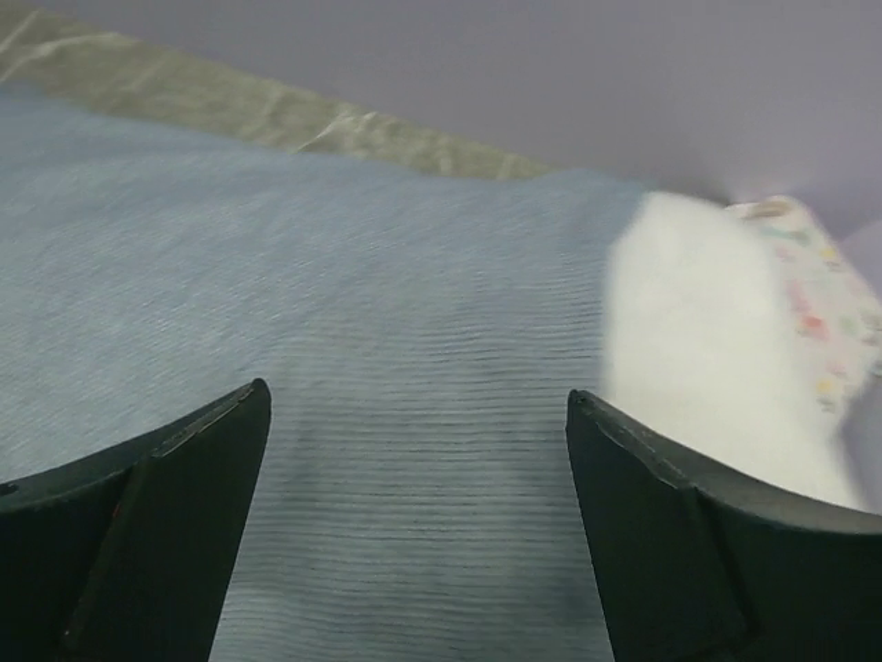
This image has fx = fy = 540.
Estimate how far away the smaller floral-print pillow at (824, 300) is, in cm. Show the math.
Real size ~ 26.5 cm
Edges: (777, 196), (865, 387)
Apparent size = sqrt((865 - 777)**2 + (387 - 196)**2) = 210 px
Depth = focal length * real size / apparent size = 540 * 26.5 / 210 = 68.1 cm
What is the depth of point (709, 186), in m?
0.72
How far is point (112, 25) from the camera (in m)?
0.53
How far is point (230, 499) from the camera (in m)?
0.12
